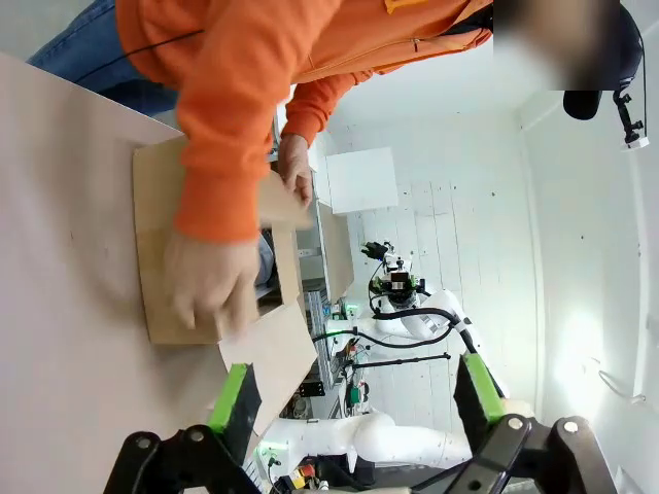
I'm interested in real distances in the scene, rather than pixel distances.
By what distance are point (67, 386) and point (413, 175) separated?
357.1 centimetres

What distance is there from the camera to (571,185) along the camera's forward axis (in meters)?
2.80

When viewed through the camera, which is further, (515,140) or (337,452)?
(515,140)

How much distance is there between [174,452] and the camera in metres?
0.09

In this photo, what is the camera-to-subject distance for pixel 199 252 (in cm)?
34.5

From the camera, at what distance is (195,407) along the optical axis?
19.37 inches

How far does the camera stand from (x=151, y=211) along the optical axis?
421 millimetres

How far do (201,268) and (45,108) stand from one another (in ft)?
0.78

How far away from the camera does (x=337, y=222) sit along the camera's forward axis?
2.45 meters

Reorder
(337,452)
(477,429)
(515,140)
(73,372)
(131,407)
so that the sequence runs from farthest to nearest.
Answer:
1. (515,140)
2. (337,452)
3. (131,407)
4. (73,372)
5. (477,429)

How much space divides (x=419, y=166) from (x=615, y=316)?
230.0 centimetres

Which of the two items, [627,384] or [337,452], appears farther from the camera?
[627,384]

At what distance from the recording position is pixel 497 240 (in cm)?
351.6

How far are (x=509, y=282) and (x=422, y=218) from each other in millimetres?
1123

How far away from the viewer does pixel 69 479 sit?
0.24 metres

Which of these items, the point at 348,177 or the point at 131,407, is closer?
the point at 131,407

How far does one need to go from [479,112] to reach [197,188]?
381.3cm

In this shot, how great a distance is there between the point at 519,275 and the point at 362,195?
2.18 meters

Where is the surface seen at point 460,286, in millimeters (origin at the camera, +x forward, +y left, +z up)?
(3575, -1314, -341)

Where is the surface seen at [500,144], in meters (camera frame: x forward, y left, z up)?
(3.470, -1.769, 1.114)

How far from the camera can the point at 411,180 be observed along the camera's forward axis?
3570mm

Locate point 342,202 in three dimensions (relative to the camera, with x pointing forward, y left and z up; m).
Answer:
(2.346, -0.082, 0.318)

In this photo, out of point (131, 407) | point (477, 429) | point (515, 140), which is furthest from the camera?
point (515, 140)
